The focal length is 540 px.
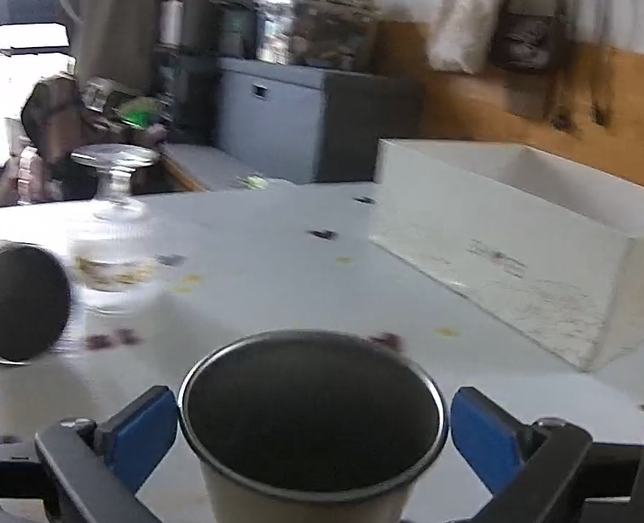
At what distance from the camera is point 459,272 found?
19.97 inches

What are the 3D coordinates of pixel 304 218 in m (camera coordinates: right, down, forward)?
(-0.022, -0.054, 0.673)

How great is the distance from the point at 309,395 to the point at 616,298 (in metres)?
0.302

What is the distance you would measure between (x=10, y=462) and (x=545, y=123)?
1352 mm

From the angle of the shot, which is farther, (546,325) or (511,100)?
(511,100)

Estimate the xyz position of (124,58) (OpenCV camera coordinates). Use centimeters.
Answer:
(-89.5, -93.0, 222.5)

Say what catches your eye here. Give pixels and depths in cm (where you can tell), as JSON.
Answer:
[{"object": "cup", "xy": [311, 436], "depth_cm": 16.6}, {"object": "upside-down glass", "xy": [113, 234]}, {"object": "white box", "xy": [540, 240], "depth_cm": 41.6}]

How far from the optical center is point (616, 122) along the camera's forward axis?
3.480 feet

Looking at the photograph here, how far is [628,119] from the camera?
1034 millimetres

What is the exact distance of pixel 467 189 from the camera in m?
0.479

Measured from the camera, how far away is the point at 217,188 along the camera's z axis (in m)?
1.530

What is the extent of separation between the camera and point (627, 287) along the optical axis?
0.368 meters

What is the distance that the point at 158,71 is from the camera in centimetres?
216.5

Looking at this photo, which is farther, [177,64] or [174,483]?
[177,64]

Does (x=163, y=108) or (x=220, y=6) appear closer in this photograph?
(x=220, y=6)

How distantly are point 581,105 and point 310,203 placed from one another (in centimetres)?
79.6

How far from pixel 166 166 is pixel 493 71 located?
3.787ft

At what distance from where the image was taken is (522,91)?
125.9 centimetres
